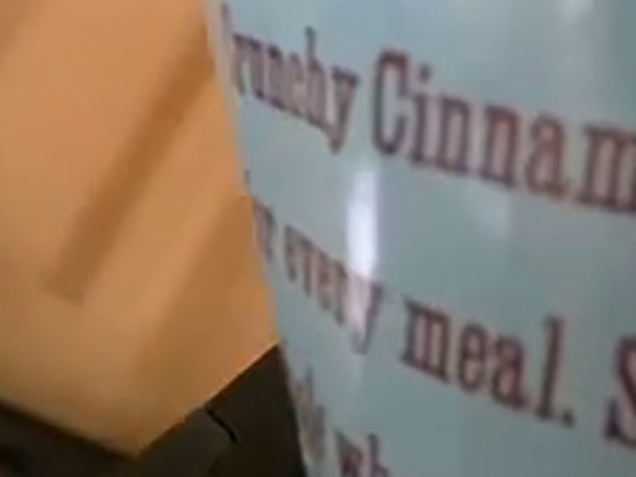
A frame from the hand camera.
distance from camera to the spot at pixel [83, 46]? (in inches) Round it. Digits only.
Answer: 14
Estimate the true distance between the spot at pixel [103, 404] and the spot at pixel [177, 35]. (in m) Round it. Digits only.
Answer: 0.15
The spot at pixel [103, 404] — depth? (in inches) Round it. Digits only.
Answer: 15
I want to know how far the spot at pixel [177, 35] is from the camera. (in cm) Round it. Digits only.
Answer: 35
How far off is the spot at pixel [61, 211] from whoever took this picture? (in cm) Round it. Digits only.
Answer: 36
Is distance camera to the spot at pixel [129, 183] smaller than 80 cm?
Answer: yep
